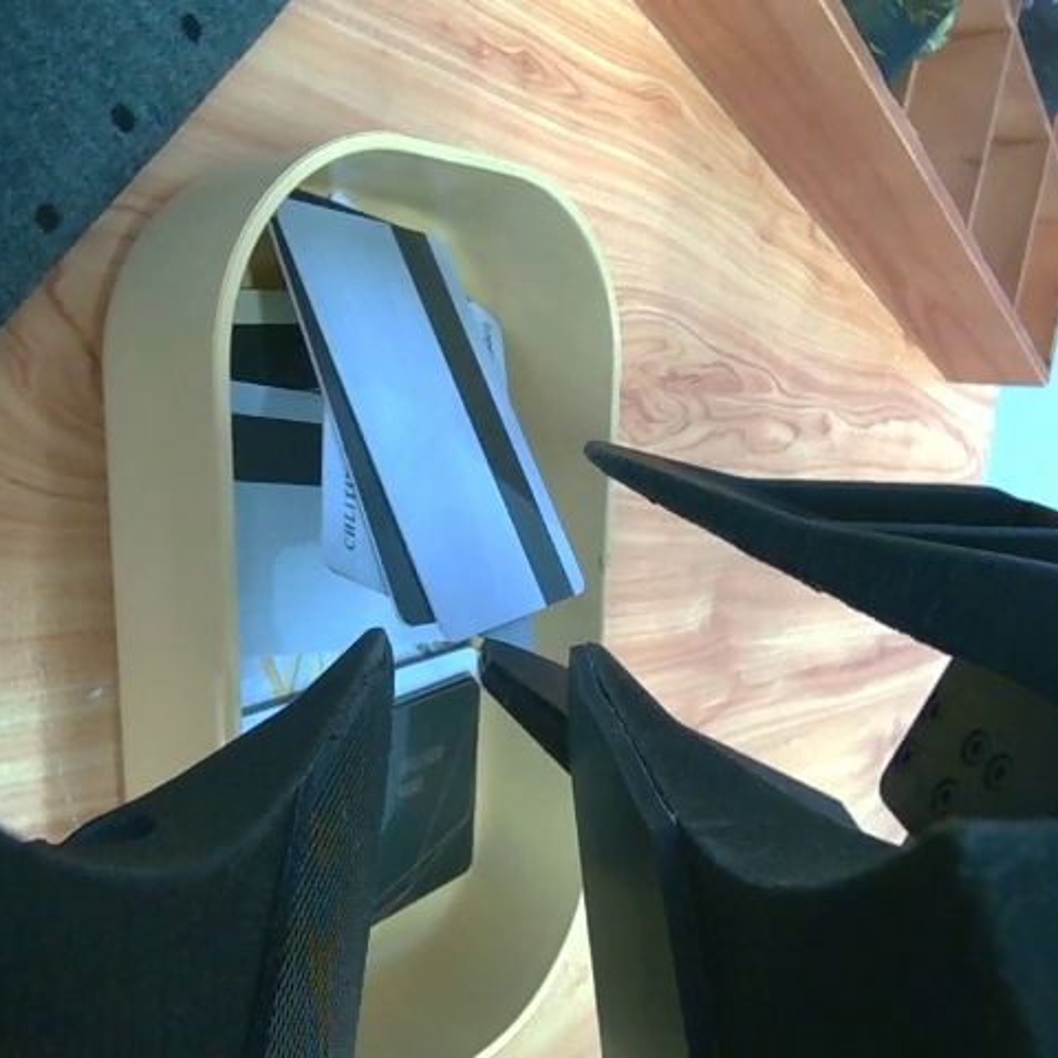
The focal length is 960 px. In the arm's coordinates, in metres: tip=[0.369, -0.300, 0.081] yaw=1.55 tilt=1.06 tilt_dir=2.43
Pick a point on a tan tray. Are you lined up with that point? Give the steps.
Tan tray: at (466, 948)
Spot straight below the gripper: (261, 602)
Offset right in the picture ≈ 0.052 m
Offset up in the picture ≈ -0.092 m
Picture right, in the arm's axes = (cos(yaw), sin(yaw)) = (cos(1.55), sin(1.55)) = (0.021, 1.000)
Picture up, in the arm's axes = (-sin(yaw), cos(yaw)) = (-1.000, 0.021)
Move = offset right × picture right + offset up × picture up = 0.052 × (0.021, 1.000) + (-0.092) × (-1.000, 0.021) = (0.093, 0.050) m
Goal = tip + move = (0.369, -0.300) + (0.093, 0.050) = (0.462, -0.250) m
Distance to move = √(0.093² + 0.050²) = 0.106 m
Lined up (within 0.02 m)? 0.106 ≥ 0.02, so no
